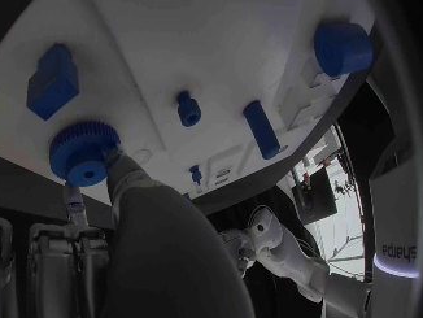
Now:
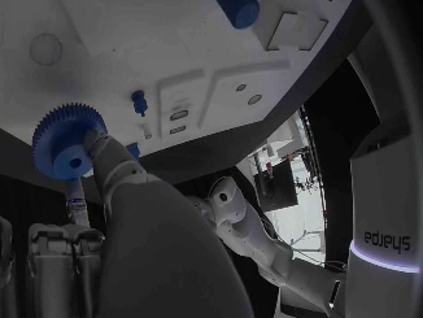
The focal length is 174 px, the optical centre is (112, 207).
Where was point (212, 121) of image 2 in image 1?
[249, 168]
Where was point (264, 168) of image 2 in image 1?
[301, 179]
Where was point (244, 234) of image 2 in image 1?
[282, 257]
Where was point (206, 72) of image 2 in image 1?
[244, 145]
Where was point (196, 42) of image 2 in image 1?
[238, 132]
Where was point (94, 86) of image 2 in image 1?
[165, 169]
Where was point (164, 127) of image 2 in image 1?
[211, 182]
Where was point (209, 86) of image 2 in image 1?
[246, 151]
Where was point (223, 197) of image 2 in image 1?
[260, 228]
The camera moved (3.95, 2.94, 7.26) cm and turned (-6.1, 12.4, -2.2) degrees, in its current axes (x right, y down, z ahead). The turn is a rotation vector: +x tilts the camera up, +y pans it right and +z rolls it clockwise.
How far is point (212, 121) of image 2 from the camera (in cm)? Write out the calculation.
In image 1: (249, 168)
Lens distortion: too large to triangulate
Depth by eye ~ 23.8 cm
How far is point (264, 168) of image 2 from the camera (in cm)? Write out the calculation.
In image 1: (301, 179)
Lens distortion: too large to triangulate
Depth by eye ~ 128.0 cm
